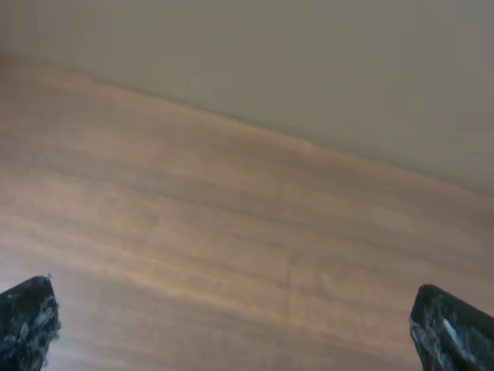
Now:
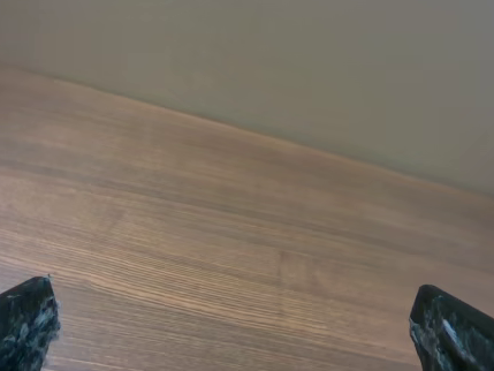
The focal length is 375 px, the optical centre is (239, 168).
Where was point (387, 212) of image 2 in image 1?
[397, 217]
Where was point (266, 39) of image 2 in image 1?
[291, 47]
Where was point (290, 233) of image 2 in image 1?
[303, 237]
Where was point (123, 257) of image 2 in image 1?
[158, 258]
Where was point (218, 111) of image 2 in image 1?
[243, 111]
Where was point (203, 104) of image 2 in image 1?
[230, 105]
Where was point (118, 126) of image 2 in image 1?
[152, 129]
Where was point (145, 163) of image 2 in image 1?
[176, 167]
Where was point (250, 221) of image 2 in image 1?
[267, 226]
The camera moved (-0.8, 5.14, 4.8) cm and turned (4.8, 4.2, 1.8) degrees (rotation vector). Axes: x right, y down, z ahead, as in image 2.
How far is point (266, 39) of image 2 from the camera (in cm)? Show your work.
In image 1: (291, 47)
Lens distortion: small
Without the rotation = (291, 47) rotated by (-4.8, -4.2, -1.8) degrees = (259, 80)
Parallax in y = 80 − 39 = 41 px
Pixels from centre = 80 − 168 = -88 px
Depth = (focal length × move down − pixels from centre × move ahead) / parallax = (375 × 5.14 − (-88) × 4.8) / 41 = (1927.5 − (-422.4)) / 41 = 2349.9 / 41 = 57.3 cm
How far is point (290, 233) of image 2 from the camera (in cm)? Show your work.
In image 1: (303, 237)
Lens distortion: small
Without the rotation = (303, 237) rotated by (-4.8, -4.2, -1.8) degrees = (279, 268)
Parallax in y = 268 − 233 = 35 px
Pixels from centre = 268 − 168 = 100 px
Depth = (focal length × move down − pixels from centre × move ahead) / parallax = (375 × 5.14 − 100 × 4.8) / 35 = (1927.5 − 480) / 35 = 1447.5 / 35 = 41.4 cm
